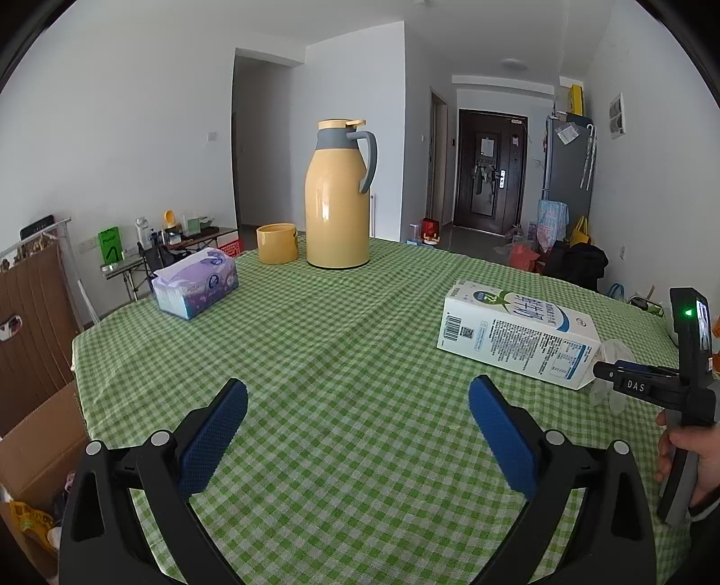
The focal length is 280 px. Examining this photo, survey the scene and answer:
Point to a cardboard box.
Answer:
(41, 455)

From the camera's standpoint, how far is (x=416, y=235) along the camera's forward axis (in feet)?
10.075

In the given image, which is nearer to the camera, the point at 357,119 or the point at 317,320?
the point at 317,320

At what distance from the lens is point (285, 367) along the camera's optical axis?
0.973 ft

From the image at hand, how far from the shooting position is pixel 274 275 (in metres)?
0.536

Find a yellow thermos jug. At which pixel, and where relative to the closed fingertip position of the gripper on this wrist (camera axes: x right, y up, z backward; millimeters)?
(338, 198), offset (-35, 234, -375)

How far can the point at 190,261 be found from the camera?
0.424 m

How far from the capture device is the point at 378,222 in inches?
115.59

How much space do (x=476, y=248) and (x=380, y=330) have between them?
345.7 cm

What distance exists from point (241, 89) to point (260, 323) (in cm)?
452.3

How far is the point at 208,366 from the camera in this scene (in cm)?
29.1

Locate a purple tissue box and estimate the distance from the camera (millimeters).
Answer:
(196, 284), 381 millimeters

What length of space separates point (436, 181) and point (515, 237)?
55.17 inches

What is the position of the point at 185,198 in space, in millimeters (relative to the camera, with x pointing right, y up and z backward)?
(-1545, 941, -2030)

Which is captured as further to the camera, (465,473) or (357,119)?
(357,119)

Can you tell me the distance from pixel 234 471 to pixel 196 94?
9.422ft

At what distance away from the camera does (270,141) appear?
322.2 centimetres

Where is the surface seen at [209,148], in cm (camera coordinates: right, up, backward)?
(-139.1, 144.8, -204.6)

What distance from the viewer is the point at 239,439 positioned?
0.208m

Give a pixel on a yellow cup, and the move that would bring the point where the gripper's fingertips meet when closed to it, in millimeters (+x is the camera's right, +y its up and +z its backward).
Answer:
(277, 243), offset (-172, 163, -448)
